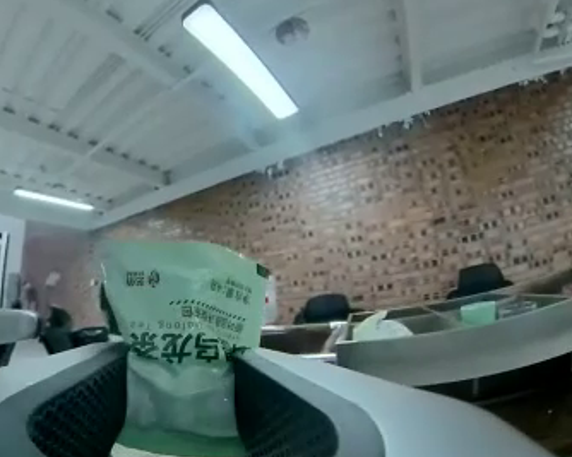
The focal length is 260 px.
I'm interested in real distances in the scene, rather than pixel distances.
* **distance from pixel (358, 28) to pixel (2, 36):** 4.236 m
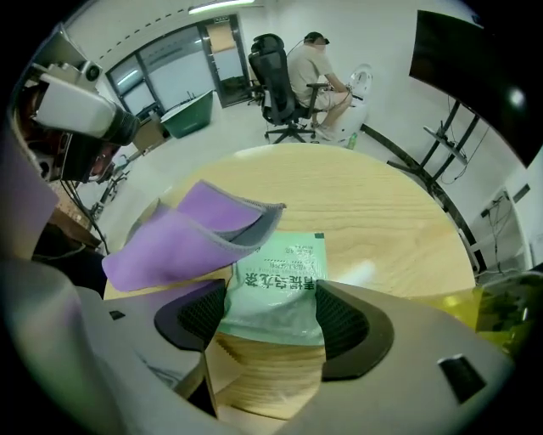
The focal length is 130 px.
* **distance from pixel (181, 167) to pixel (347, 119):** 3.572 m
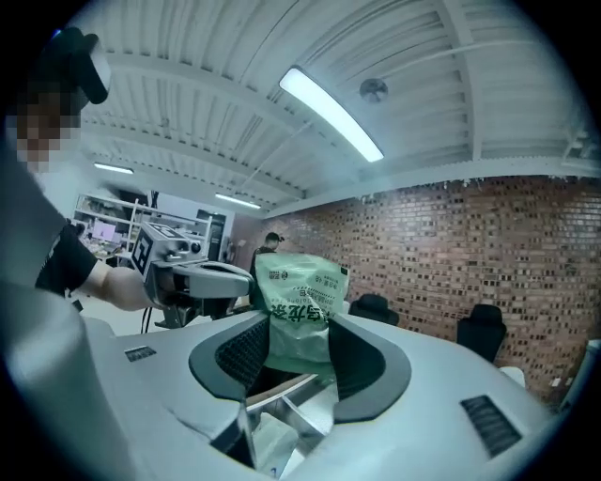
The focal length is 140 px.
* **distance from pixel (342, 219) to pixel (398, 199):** 1.214 m
